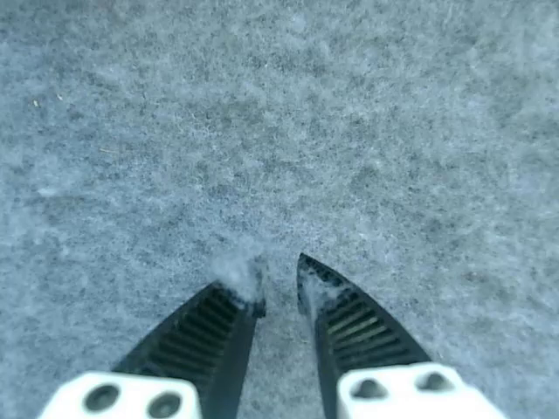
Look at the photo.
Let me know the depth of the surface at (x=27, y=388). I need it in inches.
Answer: 5.2 in
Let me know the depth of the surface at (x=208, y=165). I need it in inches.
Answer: 5.3 in
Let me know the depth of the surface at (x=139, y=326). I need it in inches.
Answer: 5.2 in
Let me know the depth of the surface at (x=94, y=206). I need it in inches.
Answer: 5.3 in
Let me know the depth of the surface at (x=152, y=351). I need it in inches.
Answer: 3.2 in
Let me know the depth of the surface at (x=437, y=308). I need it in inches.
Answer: 5.1 in
